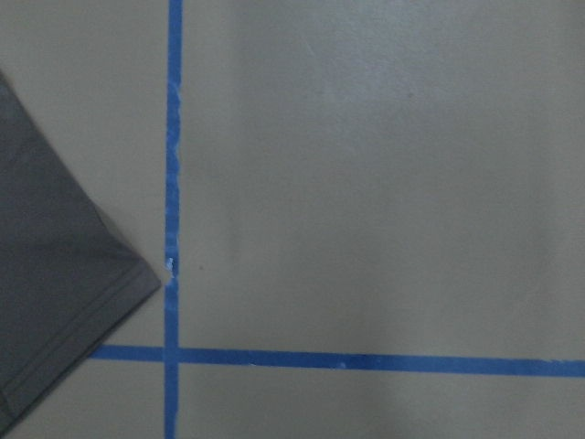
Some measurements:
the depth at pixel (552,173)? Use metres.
0.255m
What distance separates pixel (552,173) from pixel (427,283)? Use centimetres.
10.1cm
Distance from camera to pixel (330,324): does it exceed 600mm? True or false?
False
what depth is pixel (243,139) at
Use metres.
0.283m
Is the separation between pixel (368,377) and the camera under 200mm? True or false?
False
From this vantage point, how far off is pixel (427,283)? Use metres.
0.263m
